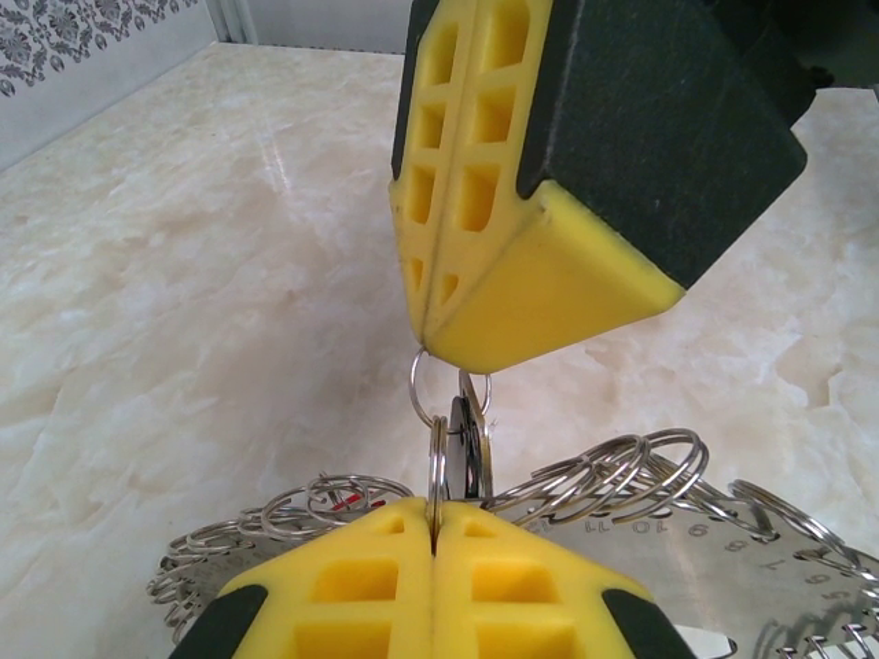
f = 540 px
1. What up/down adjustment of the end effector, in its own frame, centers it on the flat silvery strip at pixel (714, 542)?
2.6 cm down
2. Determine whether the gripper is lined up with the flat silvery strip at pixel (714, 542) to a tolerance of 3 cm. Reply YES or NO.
NO
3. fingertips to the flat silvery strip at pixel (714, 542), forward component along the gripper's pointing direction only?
2.1 cm
